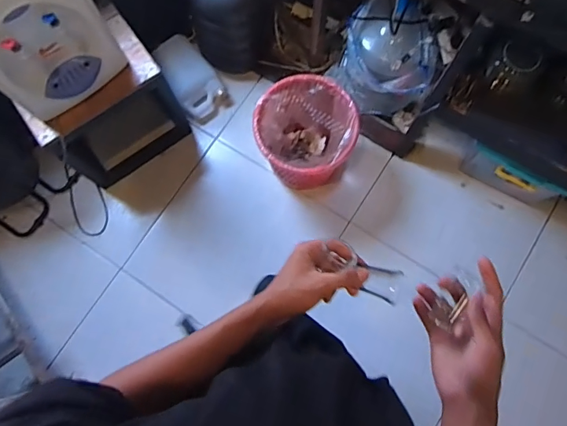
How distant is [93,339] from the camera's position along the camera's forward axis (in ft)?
5.041

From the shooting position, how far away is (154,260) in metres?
1.614

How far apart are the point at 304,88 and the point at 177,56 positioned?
50.1 centimetres

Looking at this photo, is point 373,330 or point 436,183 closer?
point 373,330

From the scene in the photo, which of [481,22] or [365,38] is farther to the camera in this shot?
[365,38]

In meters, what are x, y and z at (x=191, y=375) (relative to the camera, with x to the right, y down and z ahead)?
(-0.102, 0.180, 0.497)

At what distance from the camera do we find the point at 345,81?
5.515 feet

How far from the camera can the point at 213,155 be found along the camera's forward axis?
1748mm

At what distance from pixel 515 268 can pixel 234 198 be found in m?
1.060

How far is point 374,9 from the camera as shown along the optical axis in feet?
4.520

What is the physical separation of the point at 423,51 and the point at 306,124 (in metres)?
0.469

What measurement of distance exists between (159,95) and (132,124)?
0.494ft

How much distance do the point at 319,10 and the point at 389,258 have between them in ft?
2.752

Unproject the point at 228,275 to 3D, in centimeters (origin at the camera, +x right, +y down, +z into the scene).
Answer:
(-19.6, 22.3, 158.9)

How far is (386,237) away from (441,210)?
0.224 m

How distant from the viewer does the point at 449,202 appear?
165.8cm

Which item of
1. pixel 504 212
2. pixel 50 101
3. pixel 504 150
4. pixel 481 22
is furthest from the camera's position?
pixel 504 212

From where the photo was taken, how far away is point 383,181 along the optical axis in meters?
1.665

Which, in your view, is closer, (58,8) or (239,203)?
(58,8)

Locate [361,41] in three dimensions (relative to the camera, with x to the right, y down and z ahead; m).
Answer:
(0.252, -0.549, 1.439)

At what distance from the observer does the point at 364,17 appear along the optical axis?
54.98 inches

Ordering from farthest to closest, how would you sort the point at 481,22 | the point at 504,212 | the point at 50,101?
the point at 504,212, the point at 50,101, the point at 481,22

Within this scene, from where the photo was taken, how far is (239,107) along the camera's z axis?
177.1 cm
